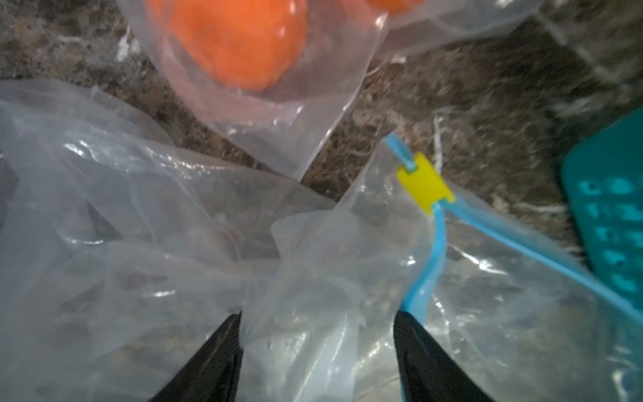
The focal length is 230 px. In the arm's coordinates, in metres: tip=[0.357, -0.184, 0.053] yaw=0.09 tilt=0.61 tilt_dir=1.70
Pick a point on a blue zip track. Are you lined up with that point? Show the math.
Blue zip track: pixel (439, 250)
Spot straight below the gripper: (318, 297)
Gap right in the picture ~ 0.069 m
Gap up in the picture ~ 0.025 m
Picture right, in the arm's axes = (cos(yaw), sin(yaw)) = (cos(0.09), sin(0.09)) = (0.996, 0.090)
Picture up, in the arm's axes = (-sin(yaw), cos(yaw)) = (-0.090, 0.996)
Move = gap right * picture right + gap up * picture up = 0.069 * (0.996, 0.090) + 0.025 * (-0.090, 0.996) = (0.066, 0.031) m
New position = tip + move = (0.357, -0.184) + (0.066, 0.031) = (0.423, -0.153) m
Length of the move = sqrt(0.066**2 + 0.031**2) = 0.073 m
Lined up (within 0.02 m)? 0.073 >= 0.02, so no
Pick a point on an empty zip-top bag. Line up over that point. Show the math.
Empty zip-top bag: pixel (139, 226)
Spot straight below the gripper: (318, 297)
Gap right in the picture ~ -0.110 m
Gap up in the picture ~ 0.038 m
Picture right, in the arm's axes = (cos(yaw), sin(yaw)) = (cos(0.09), sin(0.09)) = (0.996, 0.090)
Picture up, in the arm's axes = (-sin(yaw), cos(yaw)) = (-0.090, 0.996)
Move = gap right * picture right + gap up * picture up = -0.110 * (0.996, 0.090) + 0.038 * (-0.090, 0.996) = (-0.113, 0.028) m
New position = tip + move = (0.357, -0.184) + (-0.113, 0.028) = (0.244, -0.156) m
Length of the move = sqrt((-0.113)**2 + 0.028**2) = 0.116 m
Lined up already (within 0.02 m)? 0.116 >= 0.02, so no
